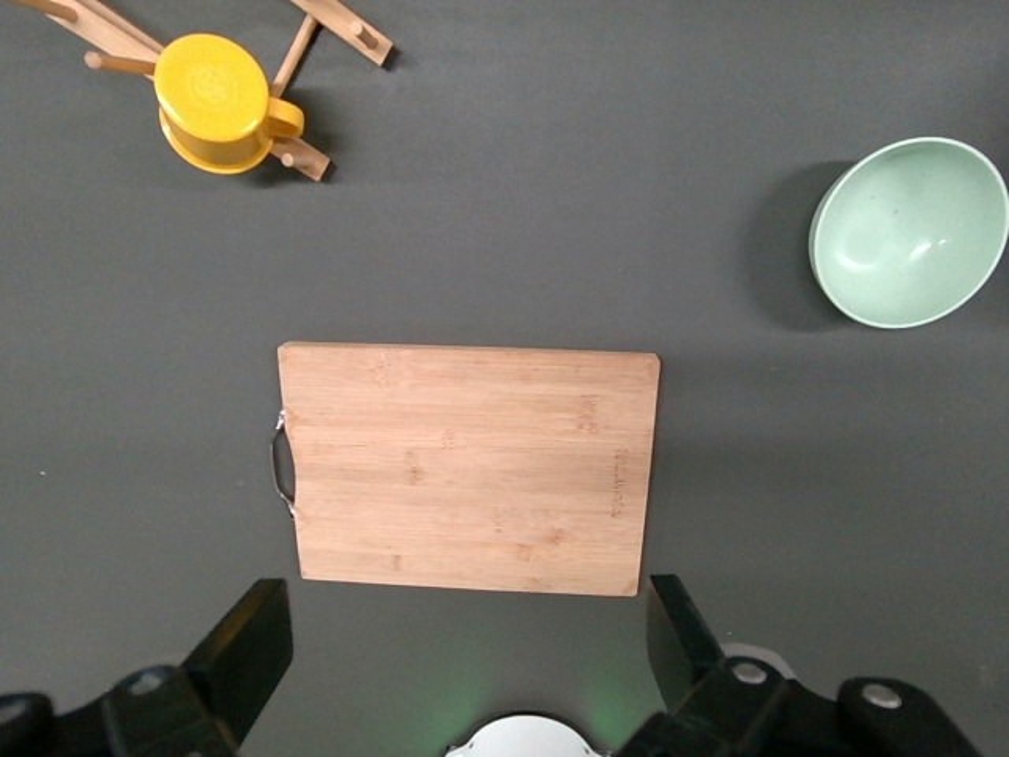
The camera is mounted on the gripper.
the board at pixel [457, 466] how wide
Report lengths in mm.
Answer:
Approximately 324mm.
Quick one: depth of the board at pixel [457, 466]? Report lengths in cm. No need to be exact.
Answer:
Approximately 55cm.
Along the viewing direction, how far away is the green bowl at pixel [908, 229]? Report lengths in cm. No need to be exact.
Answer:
Approximately 48cm.
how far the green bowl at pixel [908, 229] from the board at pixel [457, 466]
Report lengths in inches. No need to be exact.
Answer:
Approximately 16in.
